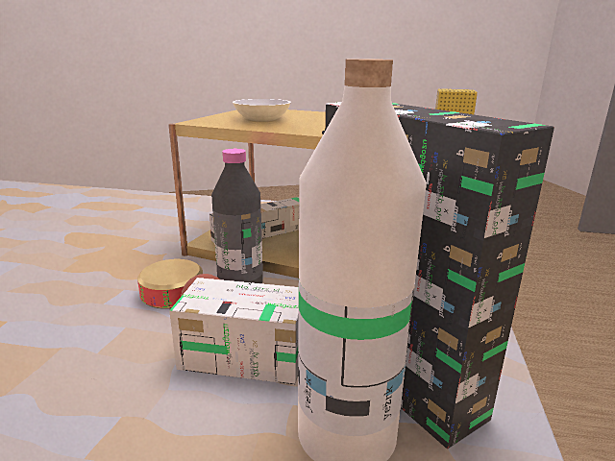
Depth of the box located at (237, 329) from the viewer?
44.2cm
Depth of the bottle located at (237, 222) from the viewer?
58.8cm
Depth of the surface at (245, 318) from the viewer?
43.6cm
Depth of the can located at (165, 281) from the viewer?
58.0cm
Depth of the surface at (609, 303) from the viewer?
237.8cm
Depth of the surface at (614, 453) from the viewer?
149.1cm
